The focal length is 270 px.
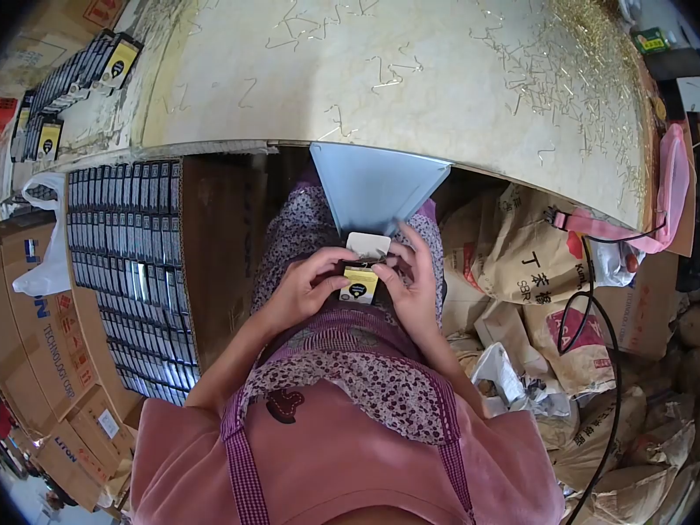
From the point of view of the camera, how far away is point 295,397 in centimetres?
20.4

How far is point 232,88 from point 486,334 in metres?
1.061

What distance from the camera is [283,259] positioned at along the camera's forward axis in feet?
1.437

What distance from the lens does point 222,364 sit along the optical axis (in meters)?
0.311

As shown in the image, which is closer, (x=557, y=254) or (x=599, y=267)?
(x=599, y=267)

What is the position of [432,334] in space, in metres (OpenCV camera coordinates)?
(0.105, 0.093, 0.327)

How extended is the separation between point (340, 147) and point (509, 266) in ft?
1.748

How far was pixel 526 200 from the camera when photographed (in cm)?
51.8

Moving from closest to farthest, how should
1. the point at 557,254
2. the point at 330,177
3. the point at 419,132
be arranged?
1. the point at 419,132
2. the point at 330,177
3. the point at 557,254

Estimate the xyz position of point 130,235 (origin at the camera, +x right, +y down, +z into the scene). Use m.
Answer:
(-0.328, -0.043, 0.302)

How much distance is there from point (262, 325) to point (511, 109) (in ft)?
1.318

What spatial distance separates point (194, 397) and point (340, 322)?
23.9cm

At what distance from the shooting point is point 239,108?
0.761 feet

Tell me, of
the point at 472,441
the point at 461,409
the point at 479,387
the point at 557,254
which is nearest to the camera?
the point at 472,441

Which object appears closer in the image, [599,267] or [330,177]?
[330,177]

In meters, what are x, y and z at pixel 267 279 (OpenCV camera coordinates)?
(-0.133, 0.027, 0.423)

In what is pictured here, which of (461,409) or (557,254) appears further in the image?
(557,254)

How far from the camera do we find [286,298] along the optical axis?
12.30 inches

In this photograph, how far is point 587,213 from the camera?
0.371m

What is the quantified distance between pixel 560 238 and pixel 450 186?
1.686ft

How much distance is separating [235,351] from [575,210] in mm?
652

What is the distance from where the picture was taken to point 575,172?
0.248 metres

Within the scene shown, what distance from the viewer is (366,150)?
0.255 meters
